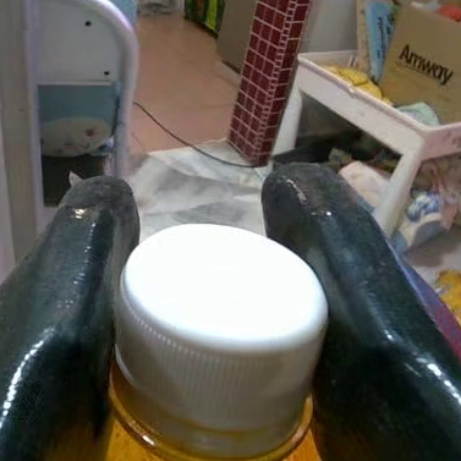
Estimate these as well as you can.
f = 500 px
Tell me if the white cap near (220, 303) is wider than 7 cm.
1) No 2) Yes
1) No
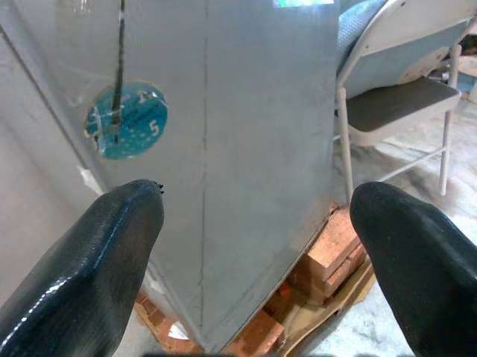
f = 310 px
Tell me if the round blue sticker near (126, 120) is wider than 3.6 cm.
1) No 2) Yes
2) Yes
